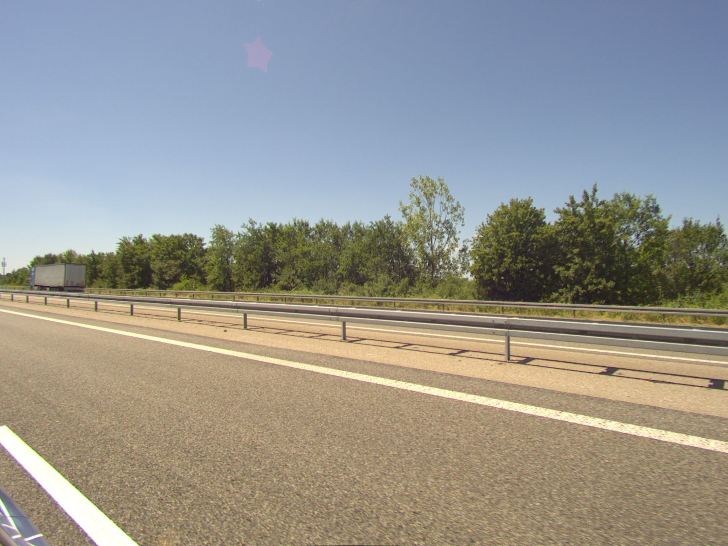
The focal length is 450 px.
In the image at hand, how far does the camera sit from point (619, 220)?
2890 centimetres

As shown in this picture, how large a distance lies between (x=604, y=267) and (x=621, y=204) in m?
4.42

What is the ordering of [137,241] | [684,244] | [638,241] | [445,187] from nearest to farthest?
[684,244], [638,241], [445,187], [137,241]

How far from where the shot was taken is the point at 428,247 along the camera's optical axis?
38.8 m

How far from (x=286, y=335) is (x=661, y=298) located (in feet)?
75.1

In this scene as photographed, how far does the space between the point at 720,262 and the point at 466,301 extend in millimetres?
15365

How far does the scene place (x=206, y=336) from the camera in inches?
454

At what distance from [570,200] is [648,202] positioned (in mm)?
4230

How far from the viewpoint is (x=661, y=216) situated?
2749 cm

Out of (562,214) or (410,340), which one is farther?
(562,214)

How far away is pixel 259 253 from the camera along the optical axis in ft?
165

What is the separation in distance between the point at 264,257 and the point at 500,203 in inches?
1099

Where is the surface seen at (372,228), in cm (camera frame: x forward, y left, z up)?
(3831, -68, 369)

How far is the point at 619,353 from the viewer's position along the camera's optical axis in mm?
9264

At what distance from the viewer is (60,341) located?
10784mm

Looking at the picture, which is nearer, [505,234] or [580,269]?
[580,269]

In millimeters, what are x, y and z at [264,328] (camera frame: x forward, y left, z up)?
(13855, 3051, -1650)

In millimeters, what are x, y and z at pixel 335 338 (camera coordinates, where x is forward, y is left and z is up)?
(11260, 716, -1584)

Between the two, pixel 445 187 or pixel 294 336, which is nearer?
pixel 294 336

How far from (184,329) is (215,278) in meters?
43.6

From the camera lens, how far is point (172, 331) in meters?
12.7

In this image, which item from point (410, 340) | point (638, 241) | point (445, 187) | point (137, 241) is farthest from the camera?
point (137, 241)

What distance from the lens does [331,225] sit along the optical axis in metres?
48.8
